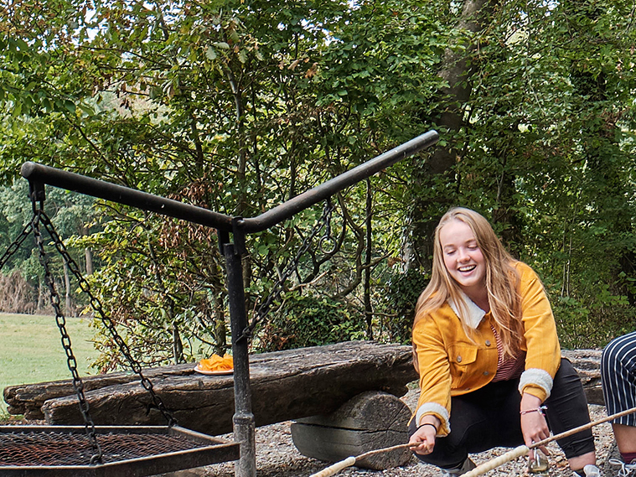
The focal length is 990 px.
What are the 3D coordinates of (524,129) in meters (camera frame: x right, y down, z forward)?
(1.65, -0.87, 7.78)

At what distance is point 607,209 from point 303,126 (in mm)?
2858

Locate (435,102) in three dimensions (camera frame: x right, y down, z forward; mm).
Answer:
(895, -1038, 7530)

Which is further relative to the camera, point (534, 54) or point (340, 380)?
point (534, 54)

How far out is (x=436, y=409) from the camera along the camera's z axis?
3.31 meters

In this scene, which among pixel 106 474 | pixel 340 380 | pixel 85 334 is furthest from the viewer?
pixel 85 334

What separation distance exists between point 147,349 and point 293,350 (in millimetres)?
2951

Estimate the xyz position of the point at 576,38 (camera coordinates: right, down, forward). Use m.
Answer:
(1.99, -1.55, 7.45)

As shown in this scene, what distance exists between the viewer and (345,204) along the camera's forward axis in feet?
26.9

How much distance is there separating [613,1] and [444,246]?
4810 millimetres

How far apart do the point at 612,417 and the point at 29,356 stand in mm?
10090

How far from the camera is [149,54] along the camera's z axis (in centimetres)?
716

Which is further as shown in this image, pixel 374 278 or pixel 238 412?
pixel 374 278

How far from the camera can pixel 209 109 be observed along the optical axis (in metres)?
7.21

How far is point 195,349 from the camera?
8.21 meters

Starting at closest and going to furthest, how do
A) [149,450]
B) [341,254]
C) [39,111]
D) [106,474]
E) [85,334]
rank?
[106,474]
[149,450]
[39,111]
[341,254]
[85,334]

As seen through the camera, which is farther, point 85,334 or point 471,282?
point 85,334

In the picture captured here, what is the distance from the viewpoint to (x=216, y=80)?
23.1 feet

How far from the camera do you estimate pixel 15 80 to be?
6.64m

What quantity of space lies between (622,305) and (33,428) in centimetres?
653

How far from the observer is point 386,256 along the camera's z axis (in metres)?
8.05

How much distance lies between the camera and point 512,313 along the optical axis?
3.46 meters

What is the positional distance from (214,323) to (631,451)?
14.8ft
